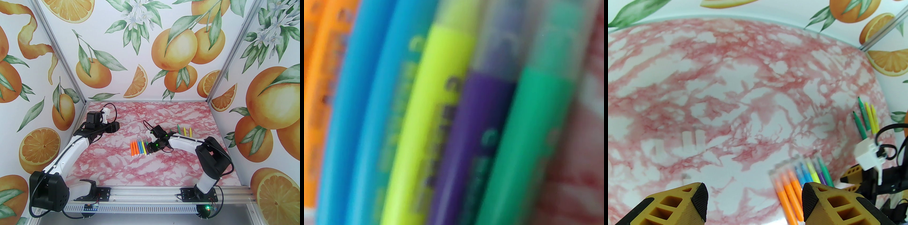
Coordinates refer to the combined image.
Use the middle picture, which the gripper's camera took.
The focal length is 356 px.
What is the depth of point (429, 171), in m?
0.104
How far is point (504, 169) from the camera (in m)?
0.096
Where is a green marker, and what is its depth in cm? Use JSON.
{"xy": [520, 176], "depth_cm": 9.5}
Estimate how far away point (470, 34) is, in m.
0.097
